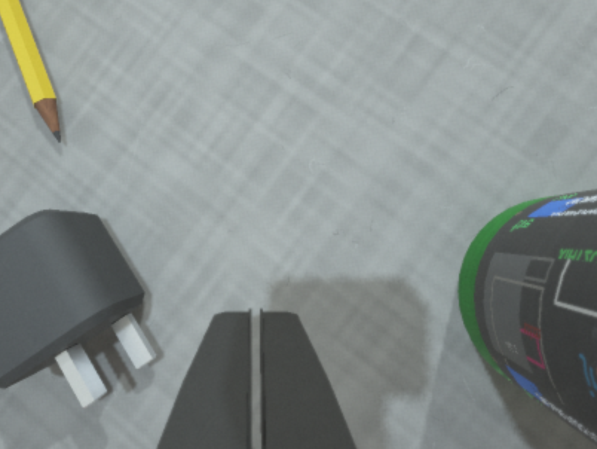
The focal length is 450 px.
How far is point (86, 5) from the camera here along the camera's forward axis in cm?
16.1

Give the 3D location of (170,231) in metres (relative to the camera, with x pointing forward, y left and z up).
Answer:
(0.159, 0.046, -0.002)

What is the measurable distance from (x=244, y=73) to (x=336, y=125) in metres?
0.04

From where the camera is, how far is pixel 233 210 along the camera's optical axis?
0.521 feet

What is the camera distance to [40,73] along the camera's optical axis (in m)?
0.15

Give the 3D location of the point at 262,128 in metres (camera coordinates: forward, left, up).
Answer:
(0.159, 0.013, 0.034)

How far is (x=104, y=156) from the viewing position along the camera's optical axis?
0.525 feet

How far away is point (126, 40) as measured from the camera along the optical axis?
0.527ft

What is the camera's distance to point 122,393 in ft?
0.52

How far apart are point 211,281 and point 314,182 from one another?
5.0cm

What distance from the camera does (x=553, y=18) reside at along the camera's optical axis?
0.16 metres

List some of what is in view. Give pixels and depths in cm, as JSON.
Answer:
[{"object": "charger", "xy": [46, 301], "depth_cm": 12.0}]

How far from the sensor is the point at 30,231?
121 mm
